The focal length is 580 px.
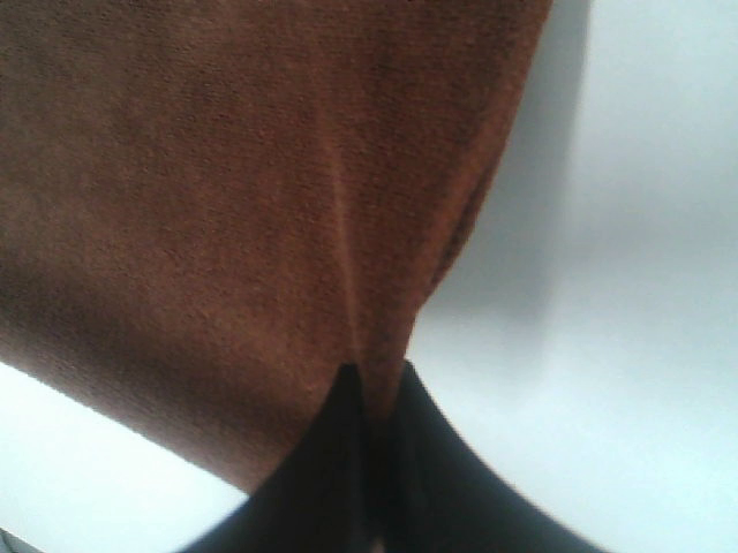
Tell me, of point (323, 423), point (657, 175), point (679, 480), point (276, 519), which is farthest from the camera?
point (679, 480)

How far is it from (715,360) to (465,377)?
0.199ft

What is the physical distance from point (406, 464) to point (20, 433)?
0.269 m

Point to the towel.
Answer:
(232, 196)

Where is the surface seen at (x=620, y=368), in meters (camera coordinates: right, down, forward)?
(0.062, 0.027, 0.142)

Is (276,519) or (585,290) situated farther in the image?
(585,290)

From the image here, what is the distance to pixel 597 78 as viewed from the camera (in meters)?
0.121

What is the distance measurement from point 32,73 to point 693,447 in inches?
8.03

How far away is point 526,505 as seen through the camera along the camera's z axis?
0.070 meters

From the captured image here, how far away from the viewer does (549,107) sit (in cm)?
12.7

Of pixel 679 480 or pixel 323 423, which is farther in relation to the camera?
pixel 679 480

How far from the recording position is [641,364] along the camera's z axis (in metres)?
0.140

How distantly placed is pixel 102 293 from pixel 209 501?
0.382 feet

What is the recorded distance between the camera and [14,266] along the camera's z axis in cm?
17.2

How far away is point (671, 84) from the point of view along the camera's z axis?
0.380ft

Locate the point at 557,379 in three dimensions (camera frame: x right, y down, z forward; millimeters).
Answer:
(49, 32, 151)

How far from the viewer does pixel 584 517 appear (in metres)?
0.163

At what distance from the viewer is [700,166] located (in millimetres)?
119
